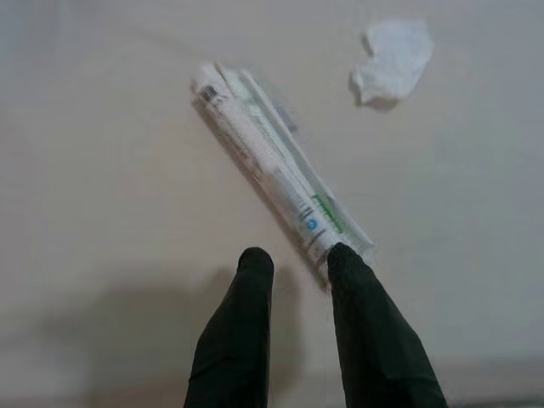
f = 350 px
Guess how far the long white wrapper at pixel (x=277, y=178) is from the lens.
16.7 cm

Guess how far the small crumpled white tissue at pixel (x=392, y=61) is from the lens.
19.9 cm

Guess how far the surface at (x=211, y=197) is from the lens.
17.4 cm

Guess how far the surface at (x=347, y=204) is from the lens.
17.2 cm

Guess how far the surface at (x=369, y=162) is from the lens.
17.9 cm

